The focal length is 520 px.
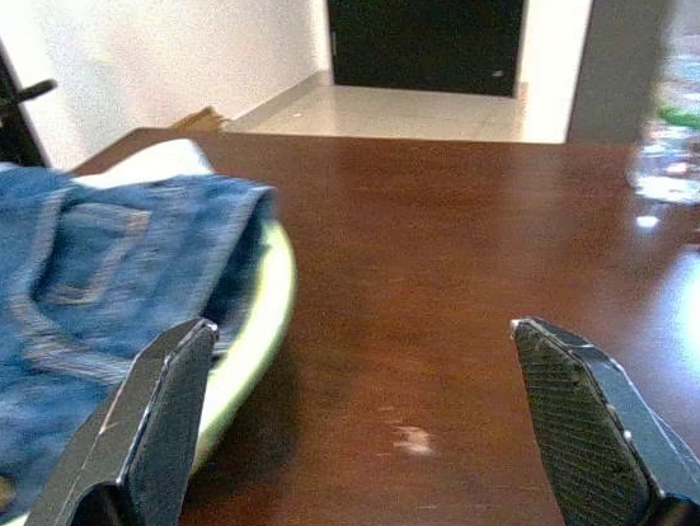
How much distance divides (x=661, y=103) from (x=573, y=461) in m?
0.46

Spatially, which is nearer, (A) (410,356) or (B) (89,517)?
(B) (89,517)

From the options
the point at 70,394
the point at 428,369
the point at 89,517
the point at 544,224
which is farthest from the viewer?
the point at 544,224

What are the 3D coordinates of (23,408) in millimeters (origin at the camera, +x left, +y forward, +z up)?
(134, 206, -60)

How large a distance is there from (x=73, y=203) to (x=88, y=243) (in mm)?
32

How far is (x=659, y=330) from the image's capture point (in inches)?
13.46

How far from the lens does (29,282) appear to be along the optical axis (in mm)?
259

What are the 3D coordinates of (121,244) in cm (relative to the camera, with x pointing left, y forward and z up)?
(12.3, 27.2, 1.0)

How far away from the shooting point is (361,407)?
11.78 inches

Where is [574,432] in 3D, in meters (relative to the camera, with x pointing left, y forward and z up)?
(-0.037, 0.086, -0.028)

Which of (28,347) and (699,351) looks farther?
(699,351)

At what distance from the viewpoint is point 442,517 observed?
24.1 cm

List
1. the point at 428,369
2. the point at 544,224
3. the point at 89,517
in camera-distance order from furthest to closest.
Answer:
the point at 544,224
the point at 428,369
the point at 89,517

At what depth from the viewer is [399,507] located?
0.25 m

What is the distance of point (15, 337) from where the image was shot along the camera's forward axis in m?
0.23

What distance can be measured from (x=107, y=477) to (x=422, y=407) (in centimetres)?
25.1

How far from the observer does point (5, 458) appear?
193mm

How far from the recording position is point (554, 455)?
3.69 inches

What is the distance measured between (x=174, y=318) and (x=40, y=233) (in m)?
0.11

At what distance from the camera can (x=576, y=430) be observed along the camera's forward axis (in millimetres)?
86

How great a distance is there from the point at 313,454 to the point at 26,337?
15.2 cm

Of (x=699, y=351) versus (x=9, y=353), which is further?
(x=699, y=351)

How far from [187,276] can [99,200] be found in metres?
0.08
